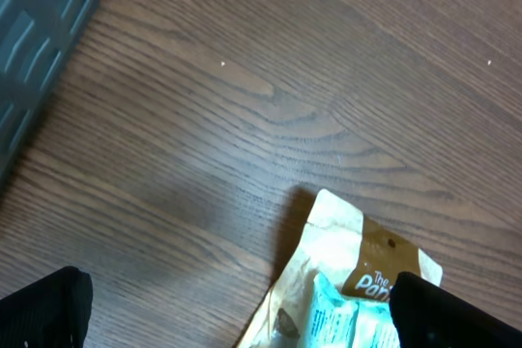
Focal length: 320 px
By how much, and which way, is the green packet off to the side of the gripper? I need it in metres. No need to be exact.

Best guess: 0.07 m right.

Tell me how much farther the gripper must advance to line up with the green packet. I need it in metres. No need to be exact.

Looks like 0.06 m.

